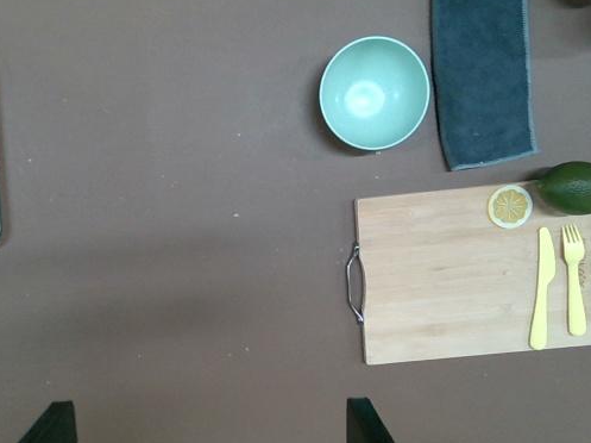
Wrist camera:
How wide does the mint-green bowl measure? ~13.2 cm
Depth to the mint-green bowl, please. ~58.7 cm
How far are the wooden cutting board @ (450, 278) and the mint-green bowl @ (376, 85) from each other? ~27.9 cm
